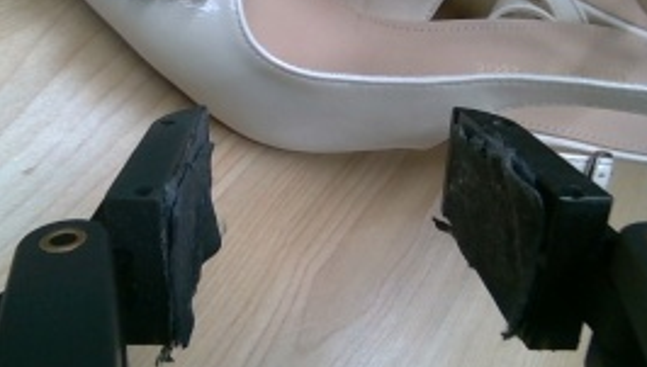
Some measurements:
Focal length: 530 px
Which lies at a shorter distance from the camera: the point at (317,86) or the point at (409,224)? Answer: That's the point at (317,86).
How far does the camera sit from the point at (529,61) in millimeters? Answer: Roughly 176 millimeters.
dist the point at (302,6) to the point at (317,86) in millimeters? Answer: Roughly 51 millimeters in a straight line.
how far is it the point at (409,224) to the point at (419,117)
Use millimeters. Answer: It comes to 56 millimeters.
